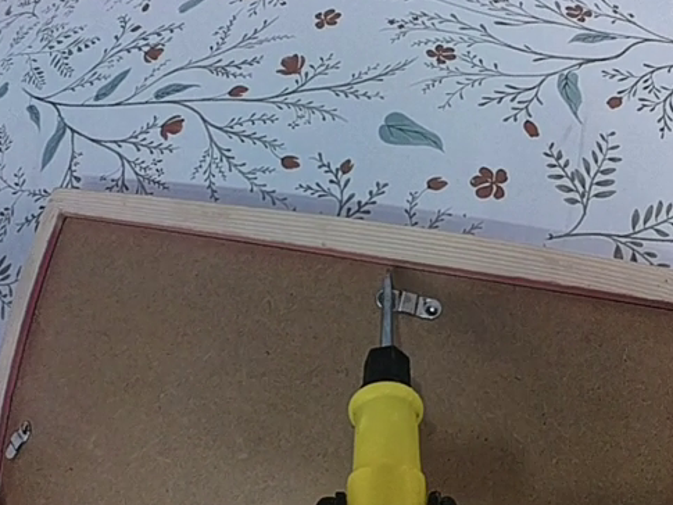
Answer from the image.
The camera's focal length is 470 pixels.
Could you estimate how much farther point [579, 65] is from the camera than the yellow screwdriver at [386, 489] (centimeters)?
~12.6cm.
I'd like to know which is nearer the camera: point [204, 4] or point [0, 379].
Point [0, 379].
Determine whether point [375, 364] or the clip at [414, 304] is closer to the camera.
Point [375, 364].
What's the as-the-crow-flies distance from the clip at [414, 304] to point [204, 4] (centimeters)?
~25.3cm.
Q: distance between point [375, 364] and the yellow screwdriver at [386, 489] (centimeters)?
~4.3cm.
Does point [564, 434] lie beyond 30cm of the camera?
No.
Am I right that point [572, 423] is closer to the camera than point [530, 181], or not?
Yes.
